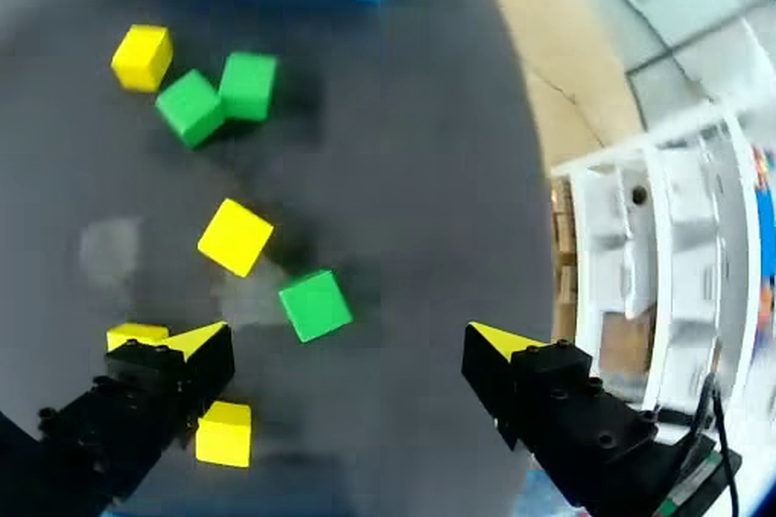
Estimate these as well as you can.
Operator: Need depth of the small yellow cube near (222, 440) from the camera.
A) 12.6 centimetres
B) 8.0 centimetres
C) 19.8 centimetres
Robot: A
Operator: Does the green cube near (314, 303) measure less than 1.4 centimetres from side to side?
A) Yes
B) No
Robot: B
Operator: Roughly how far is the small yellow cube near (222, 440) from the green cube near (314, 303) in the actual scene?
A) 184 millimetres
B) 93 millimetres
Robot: B
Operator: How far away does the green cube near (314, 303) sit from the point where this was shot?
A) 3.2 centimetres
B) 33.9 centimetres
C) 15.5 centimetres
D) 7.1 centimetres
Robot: C
